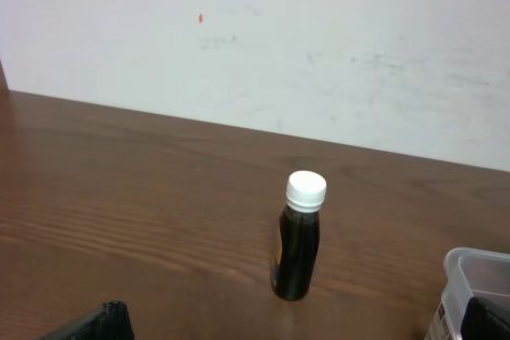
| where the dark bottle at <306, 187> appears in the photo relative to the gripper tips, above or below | Above. |
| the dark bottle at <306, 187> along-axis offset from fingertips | 16.4 centimeters. |
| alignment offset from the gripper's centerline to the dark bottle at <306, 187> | Right: 1.3 centimeters, down: 3.8 centimeters. |
